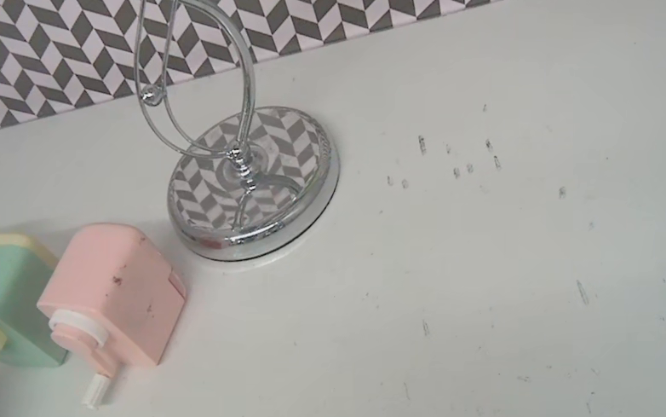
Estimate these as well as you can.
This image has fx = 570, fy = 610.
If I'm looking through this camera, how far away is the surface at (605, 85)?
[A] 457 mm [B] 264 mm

A

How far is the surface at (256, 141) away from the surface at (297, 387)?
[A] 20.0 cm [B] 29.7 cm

A

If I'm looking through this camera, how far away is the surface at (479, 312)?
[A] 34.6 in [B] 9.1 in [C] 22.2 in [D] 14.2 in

D

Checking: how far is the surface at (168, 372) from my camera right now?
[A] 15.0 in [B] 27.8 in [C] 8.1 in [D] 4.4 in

A

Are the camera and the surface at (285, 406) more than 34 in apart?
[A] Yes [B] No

B

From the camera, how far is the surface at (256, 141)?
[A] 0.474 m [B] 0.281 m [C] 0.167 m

A

